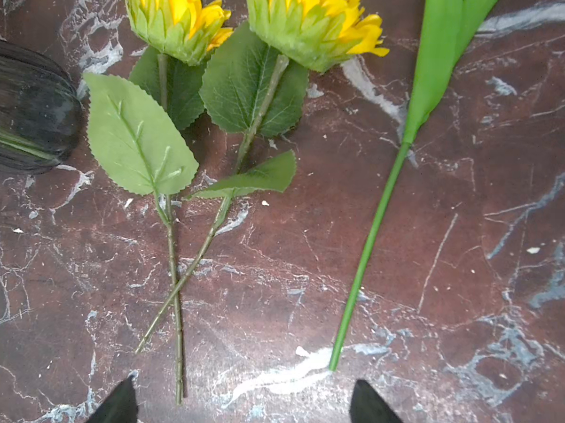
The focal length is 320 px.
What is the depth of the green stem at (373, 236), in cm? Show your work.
Real span ≈ 14.7 cm
Edges: (329, 369), (405, 141)
Span in the image = √((405 − 329)² + (369 − 141)²) = 240 px
Distance from the camera = focal length × real span ÷ span in the image = 320 × 14.7 ÷ 240 = 19.6 cm
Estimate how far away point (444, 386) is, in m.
0.192
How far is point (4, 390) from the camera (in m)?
0.334
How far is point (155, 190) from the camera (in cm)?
24.0
